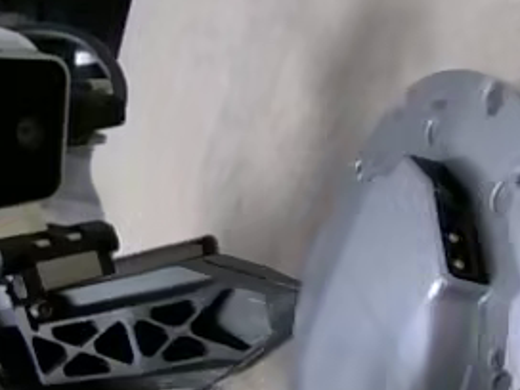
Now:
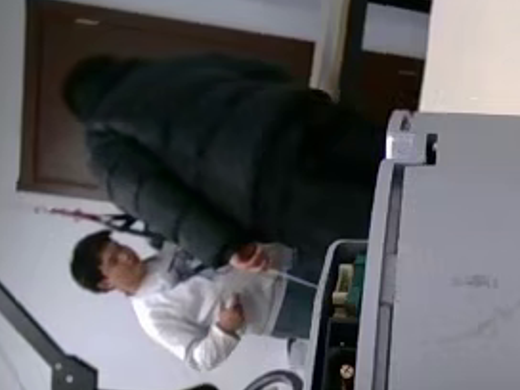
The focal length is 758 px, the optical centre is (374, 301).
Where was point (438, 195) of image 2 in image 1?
moved
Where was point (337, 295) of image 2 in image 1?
on the gripper
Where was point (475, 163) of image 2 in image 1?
moved
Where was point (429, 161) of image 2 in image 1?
on the gripper
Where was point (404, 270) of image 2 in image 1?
moved
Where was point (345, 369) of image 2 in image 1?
on the gripper
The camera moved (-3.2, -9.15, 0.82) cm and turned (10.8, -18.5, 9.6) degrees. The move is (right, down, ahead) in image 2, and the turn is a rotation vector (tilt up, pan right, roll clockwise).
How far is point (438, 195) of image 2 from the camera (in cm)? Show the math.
Match in image 1: it moved, so can't triangulate
Depth by eye ≈ 8.0 cm
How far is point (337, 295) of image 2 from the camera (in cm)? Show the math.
Match in image 1: it moves with the camera, so can't triangulate
Depth by eye ≈ 9.2 cm
